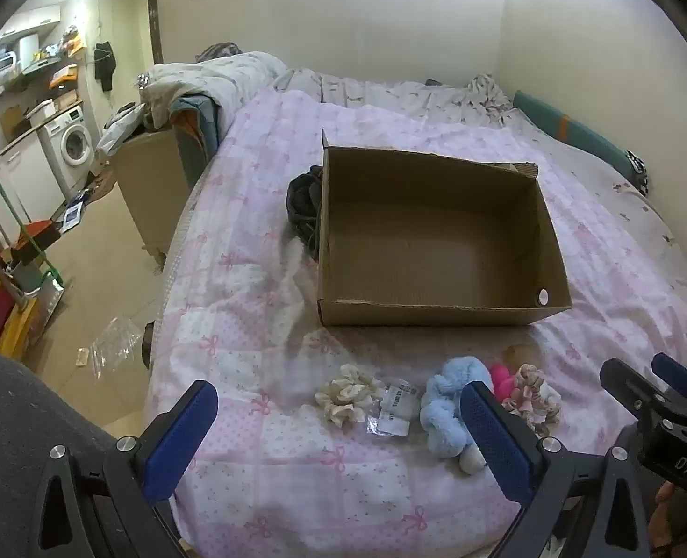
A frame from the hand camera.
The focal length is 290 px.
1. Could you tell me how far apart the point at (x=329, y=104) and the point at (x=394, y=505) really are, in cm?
106.3 cm
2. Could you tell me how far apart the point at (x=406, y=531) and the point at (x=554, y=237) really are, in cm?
34.6 cm
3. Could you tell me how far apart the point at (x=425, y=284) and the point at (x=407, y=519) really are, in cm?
26.3 cm
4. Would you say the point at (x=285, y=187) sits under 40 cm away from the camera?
No
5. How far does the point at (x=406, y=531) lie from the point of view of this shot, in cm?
16.1 cm
